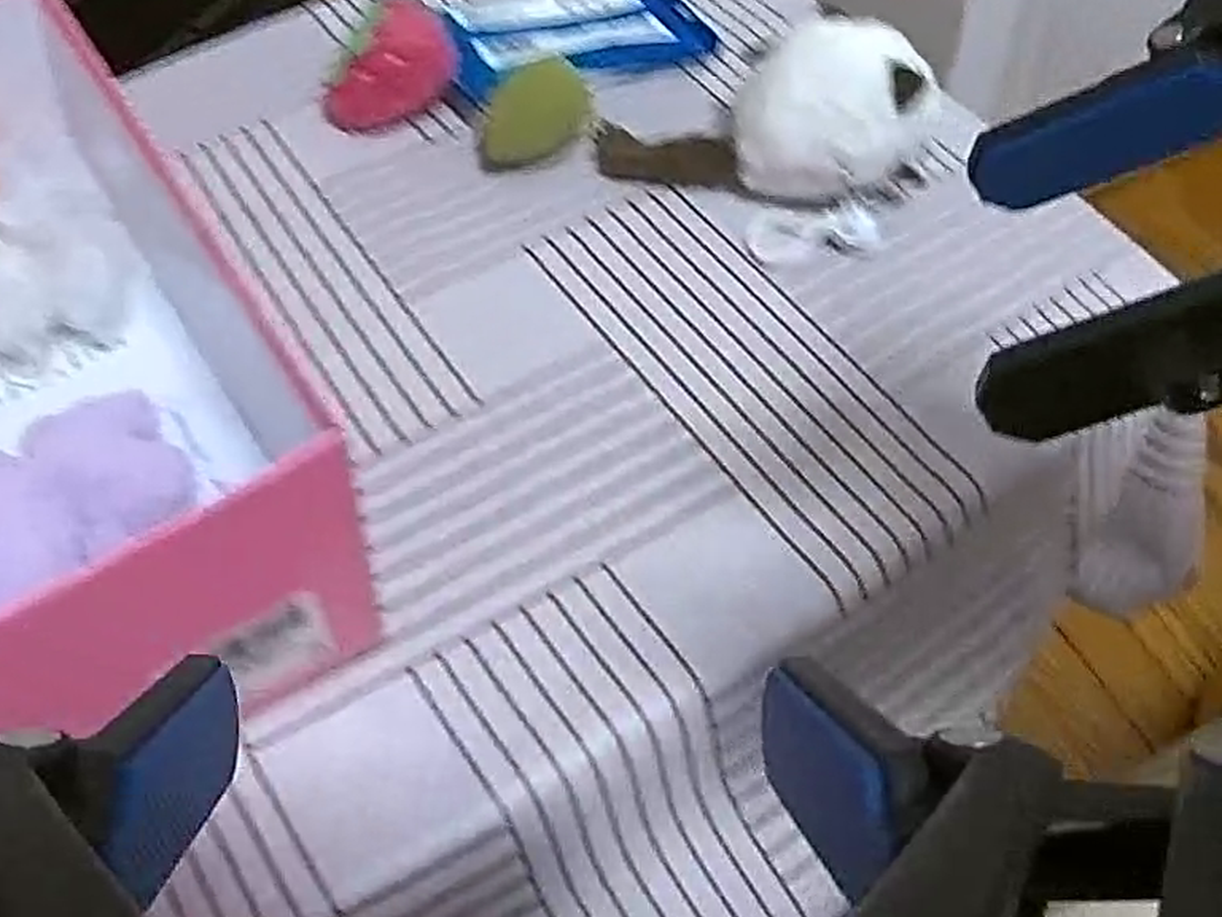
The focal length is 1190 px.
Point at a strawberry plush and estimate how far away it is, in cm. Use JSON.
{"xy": [390, 66], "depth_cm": 49.9}
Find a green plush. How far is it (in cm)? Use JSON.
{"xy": [537, 117], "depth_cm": 48.5}
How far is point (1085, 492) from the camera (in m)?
0.42
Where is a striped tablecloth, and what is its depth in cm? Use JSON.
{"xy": [637, 440], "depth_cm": 41.2}
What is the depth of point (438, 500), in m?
0.40
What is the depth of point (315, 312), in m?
0.45
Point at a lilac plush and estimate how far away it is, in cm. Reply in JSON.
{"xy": [32, 495], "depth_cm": 35.7}
